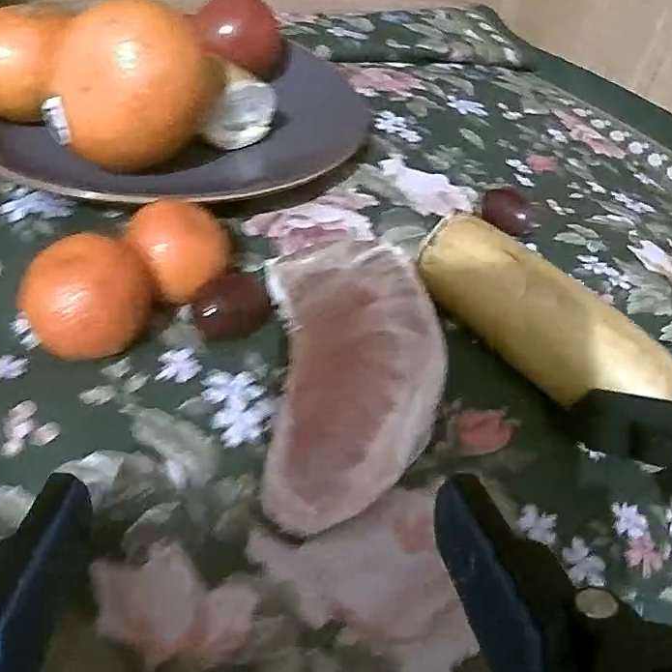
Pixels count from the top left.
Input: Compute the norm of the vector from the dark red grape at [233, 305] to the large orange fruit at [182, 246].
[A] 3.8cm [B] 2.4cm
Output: [B]
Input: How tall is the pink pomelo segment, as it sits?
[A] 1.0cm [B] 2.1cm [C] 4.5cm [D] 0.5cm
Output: [B]
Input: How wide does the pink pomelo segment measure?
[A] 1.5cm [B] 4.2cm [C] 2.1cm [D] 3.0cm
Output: [B]
